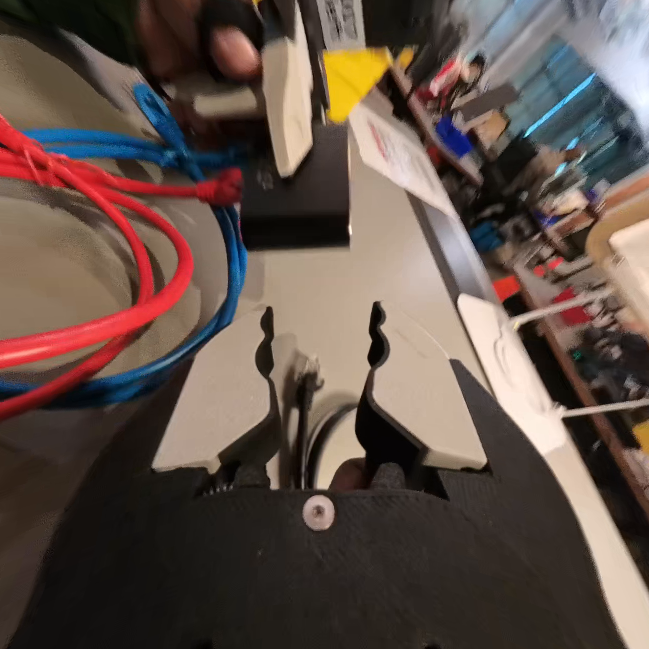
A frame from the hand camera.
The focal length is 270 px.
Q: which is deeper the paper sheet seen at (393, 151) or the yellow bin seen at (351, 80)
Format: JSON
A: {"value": "paper sheet"}
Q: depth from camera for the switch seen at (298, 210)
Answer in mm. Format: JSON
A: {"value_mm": 122}
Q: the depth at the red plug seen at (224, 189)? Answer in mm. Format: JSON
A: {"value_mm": 142}
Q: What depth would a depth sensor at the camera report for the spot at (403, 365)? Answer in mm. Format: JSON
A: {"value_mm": 89}
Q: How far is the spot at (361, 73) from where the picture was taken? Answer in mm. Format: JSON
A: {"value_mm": 373}
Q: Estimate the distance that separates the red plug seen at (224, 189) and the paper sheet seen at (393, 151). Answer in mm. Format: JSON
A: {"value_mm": 525}
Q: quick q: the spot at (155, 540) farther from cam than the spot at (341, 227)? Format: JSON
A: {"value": false}
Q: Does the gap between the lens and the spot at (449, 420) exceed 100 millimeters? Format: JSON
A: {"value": false}
